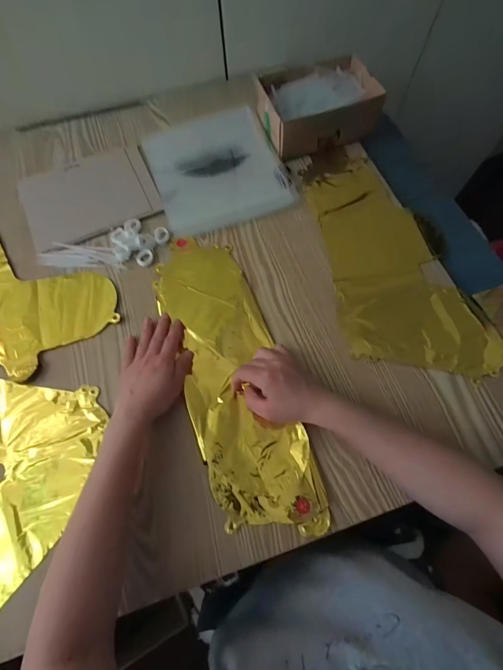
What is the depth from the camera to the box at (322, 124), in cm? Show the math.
Opposite edges: (261, 122), (384, 88)
Physical size across the line of sight: about 22.4 cm
Size in pixels = sqrt((384 - 261)^2 + (122 - 88)^2) = 128 px
Focal length: about 310 px
Distance = focal length * physical size / size in pixels = 310 * 22.4 / 128 = 54.2 cm
